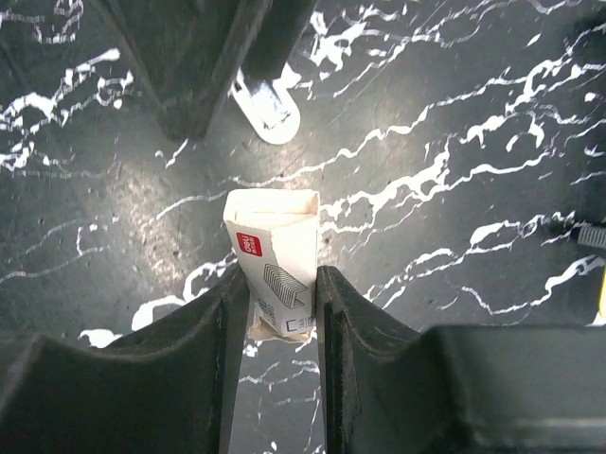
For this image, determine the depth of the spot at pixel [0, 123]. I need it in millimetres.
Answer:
I'd estimate 203 millimetres.
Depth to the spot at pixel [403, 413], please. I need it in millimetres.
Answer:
Estimated at 52 millimetres.
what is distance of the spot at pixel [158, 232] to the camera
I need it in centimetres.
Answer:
22.4 centimetres from the camera.
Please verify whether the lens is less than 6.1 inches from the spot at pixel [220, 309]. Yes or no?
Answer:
Yes.
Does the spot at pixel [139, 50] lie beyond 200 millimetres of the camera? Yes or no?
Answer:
No.
